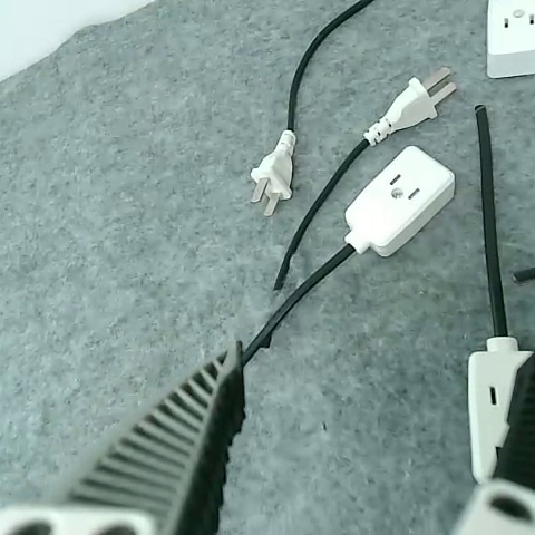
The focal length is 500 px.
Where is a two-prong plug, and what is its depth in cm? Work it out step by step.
Pixel: (273, 177)
Opposite edges: (252, 171), (292, 174)
Size in the image = √((292 − 252)² + (174 − 171)²) = 40 px
Physical size ≈ 2.3 cm
Distance = focal length × physical size ÷ size in the image = 500 × 2.3 ÷ 40 = 28.8 cm
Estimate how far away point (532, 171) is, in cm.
25.1
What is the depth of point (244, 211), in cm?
29.0
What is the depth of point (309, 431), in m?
0.230
